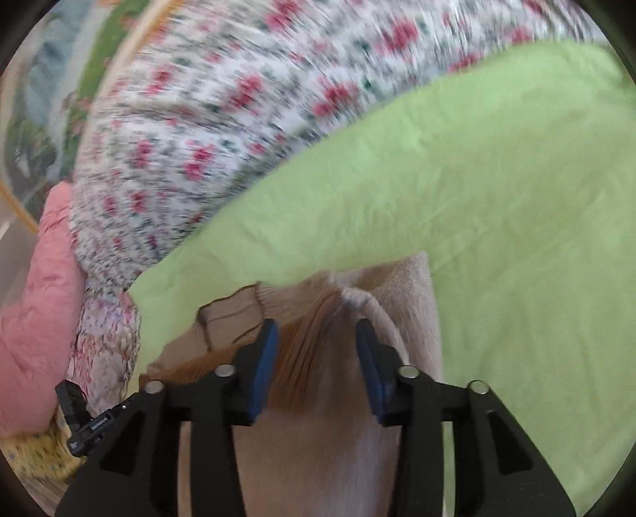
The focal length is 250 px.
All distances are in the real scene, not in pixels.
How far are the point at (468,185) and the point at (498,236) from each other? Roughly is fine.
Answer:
57 mm
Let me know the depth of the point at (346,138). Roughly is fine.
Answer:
246 mm
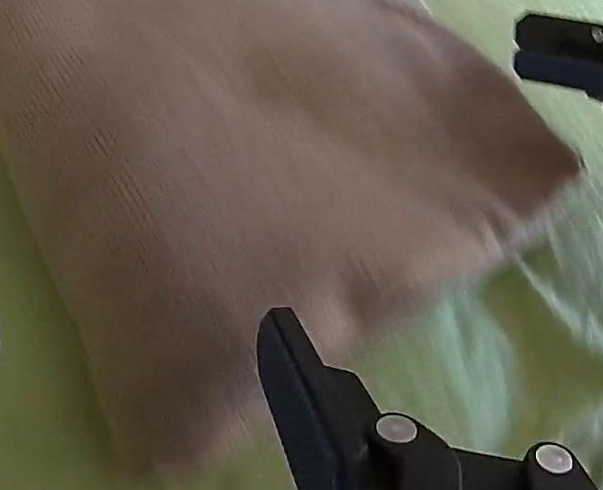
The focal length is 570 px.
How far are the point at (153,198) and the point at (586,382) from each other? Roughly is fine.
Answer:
207 mm
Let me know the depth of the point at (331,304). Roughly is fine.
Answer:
181 mm
